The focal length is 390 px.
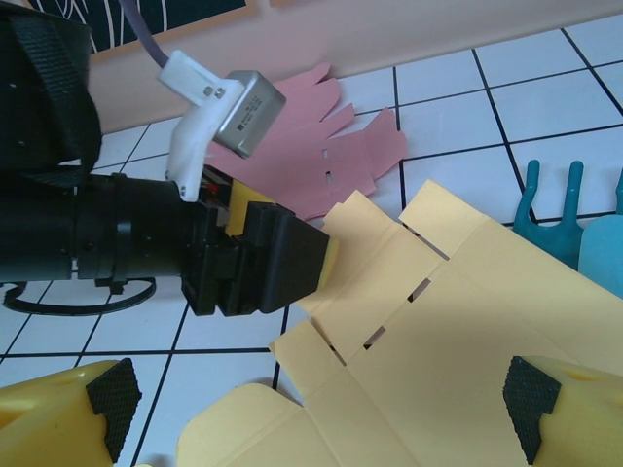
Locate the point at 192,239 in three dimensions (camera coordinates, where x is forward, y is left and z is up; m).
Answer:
(0.210, 0.065, -0.001)

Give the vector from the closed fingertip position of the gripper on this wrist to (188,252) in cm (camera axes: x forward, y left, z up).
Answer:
(11.8, 7.0, 2.6)

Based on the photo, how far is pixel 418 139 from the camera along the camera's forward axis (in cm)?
40.6

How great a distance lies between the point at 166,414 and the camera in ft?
0.948

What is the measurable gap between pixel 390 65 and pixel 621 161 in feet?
1.097

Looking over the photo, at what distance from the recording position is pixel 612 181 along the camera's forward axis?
302 millimetres

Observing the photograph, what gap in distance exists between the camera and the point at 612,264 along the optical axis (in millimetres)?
244

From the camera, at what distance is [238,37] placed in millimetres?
549

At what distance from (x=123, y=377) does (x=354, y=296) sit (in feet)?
0.678

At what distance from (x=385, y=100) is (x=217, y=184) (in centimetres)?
31.9

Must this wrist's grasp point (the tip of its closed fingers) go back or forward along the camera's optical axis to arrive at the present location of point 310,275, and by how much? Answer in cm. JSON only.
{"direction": "forward", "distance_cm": 13.4}

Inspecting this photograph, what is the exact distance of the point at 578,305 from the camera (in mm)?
221

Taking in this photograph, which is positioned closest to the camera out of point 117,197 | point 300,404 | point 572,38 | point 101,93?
point 117,197

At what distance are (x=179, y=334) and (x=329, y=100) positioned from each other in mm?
338

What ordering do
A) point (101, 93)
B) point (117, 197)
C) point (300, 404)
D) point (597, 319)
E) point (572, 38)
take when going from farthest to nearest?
1. point (101, 93)
2. point (572, 38)
3. point (300, 404)
4. point (597, 319)
5. point (117, 197)

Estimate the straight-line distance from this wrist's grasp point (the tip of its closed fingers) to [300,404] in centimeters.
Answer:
18.9

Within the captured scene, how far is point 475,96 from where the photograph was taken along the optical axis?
1.390 ft

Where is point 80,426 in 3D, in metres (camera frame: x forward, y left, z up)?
(0.074, 0.045, -0.037)

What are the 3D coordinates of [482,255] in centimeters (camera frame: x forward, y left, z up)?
(24.9, -11.1, -1.2)

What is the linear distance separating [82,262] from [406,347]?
195 millimetres

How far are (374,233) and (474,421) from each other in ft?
0.444

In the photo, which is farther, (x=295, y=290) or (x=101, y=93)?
(x=101, y=93)

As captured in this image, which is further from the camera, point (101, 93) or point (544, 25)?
point (101, 93)

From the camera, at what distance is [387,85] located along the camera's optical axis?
1.615ft

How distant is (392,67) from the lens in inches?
21.73

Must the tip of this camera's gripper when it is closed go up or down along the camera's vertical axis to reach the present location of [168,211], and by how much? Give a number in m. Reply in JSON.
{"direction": "up", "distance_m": 0.048}
